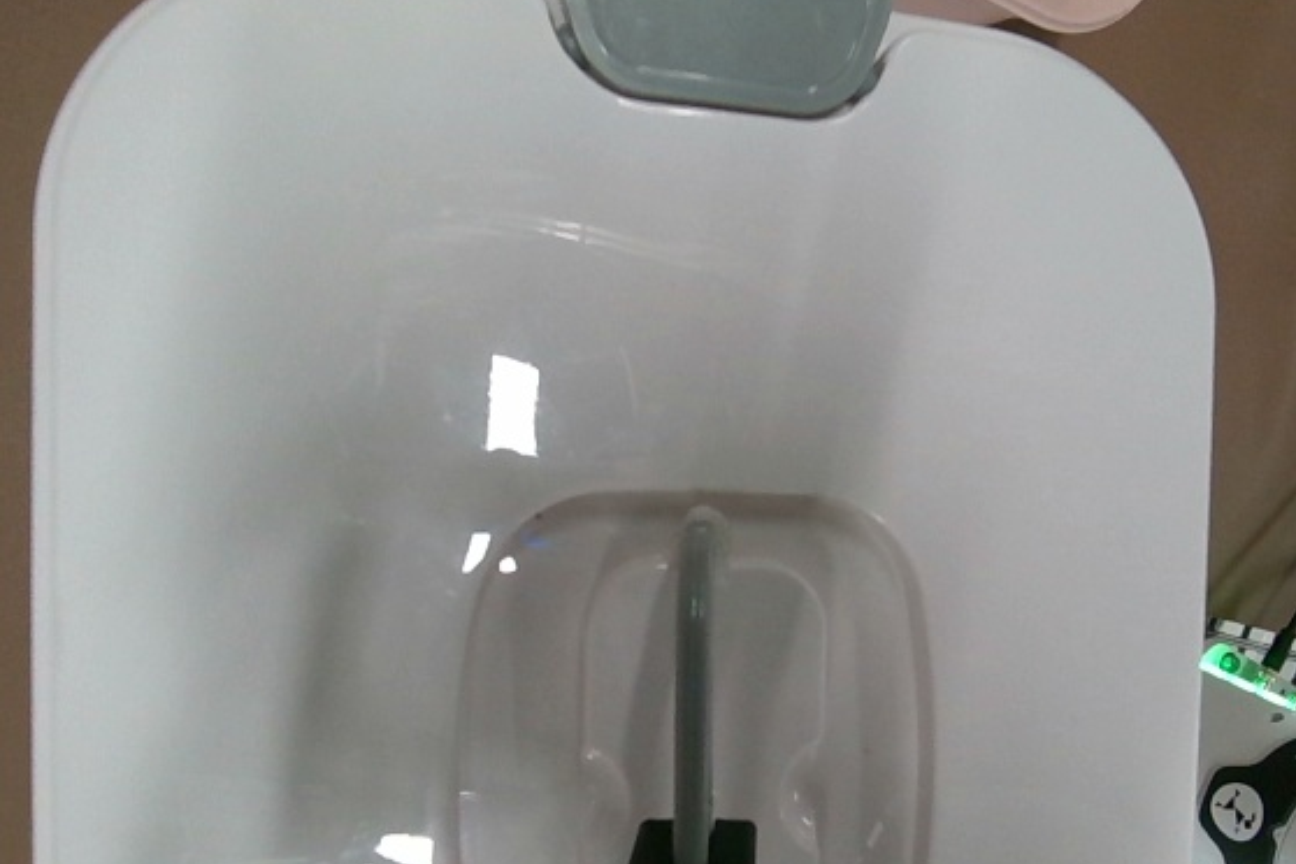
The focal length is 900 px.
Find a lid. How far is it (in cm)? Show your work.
Position in the image: (282, 433)
Endpoints: (36, 524), (1206, 524)
Size in pixels = 1206 - 36 = 1170 px
True size ≈ 22.8 cm
Depth = focal length * true size / size in pixels = 900 * 22.8 / 1170 = 17.5 cm
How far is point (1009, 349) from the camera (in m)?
0.196
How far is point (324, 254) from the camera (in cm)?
17.1
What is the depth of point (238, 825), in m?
0.175
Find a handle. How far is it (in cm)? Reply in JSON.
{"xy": [700, 642], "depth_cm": 17.0}
